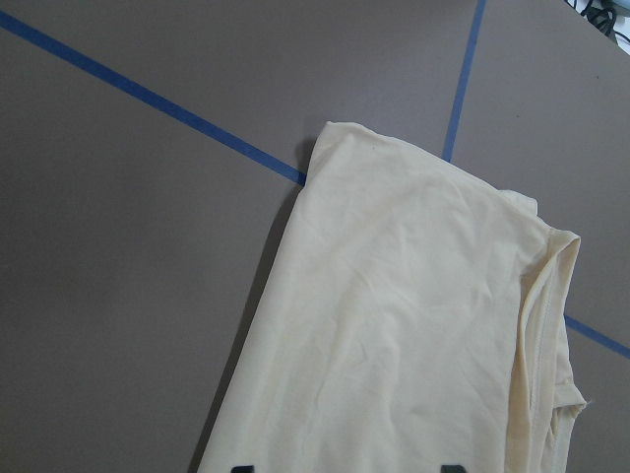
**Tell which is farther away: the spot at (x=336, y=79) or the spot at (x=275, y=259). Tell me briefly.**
The spot at (x=336, y=79), by depth.

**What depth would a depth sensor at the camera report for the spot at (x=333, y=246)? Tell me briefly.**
Around 339 mm.

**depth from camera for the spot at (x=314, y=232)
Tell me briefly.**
Around 335 mm.

